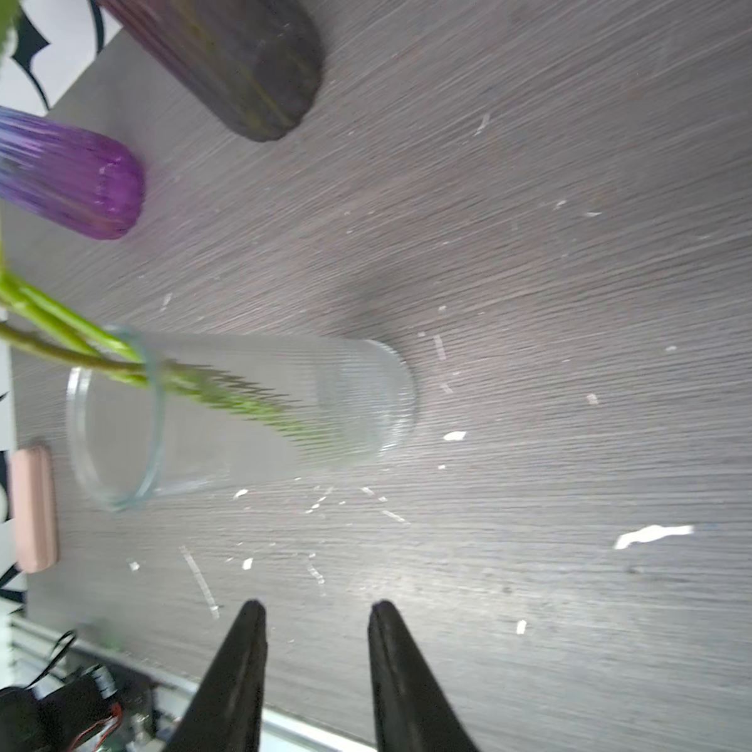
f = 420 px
[INFO] the dark vase at column 240, row 51 fingertip range: 323 millimeters
